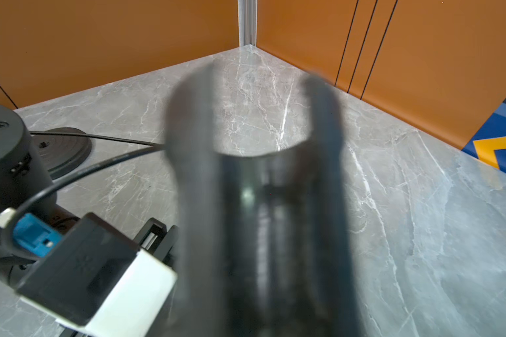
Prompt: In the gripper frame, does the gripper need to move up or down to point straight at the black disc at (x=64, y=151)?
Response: down

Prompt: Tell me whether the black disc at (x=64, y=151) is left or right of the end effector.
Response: left

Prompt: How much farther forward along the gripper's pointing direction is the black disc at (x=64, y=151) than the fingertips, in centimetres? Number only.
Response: 25.6

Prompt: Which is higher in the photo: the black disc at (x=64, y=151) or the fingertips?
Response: the black disc at (x=64, y=151)

